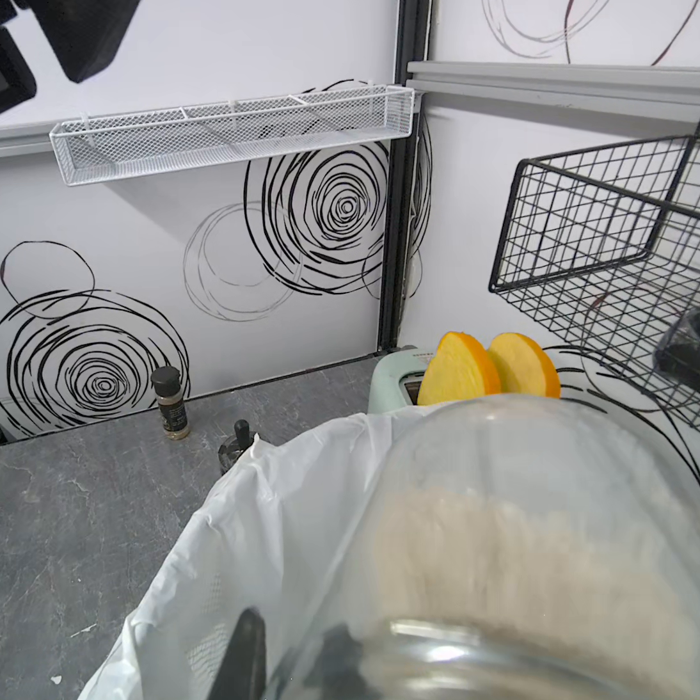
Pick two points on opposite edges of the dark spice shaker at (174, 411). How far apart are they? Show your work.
Real span ≈ 11.3 cm
Edge pixels: (162, 367), (182, 438)
Span in pixels = √((182 - 162)² + (438 - 367)²) = 74 px
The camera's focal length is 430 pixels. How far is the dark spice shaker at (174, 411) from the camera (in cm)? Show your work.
Depth = focal length · real span / span in pixels = 430 · 11.3 / 74 = 65.7 cm
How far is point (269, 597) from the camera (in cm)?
23.0
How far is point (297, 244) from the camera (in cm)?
72.4
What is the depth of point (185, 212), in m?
0.649
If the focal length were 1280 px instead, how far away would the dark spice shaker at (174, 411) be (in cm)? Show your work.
Depth = focal length · real span / span in pixels = 1280 · 11.3 / 74 = 195.5 cm
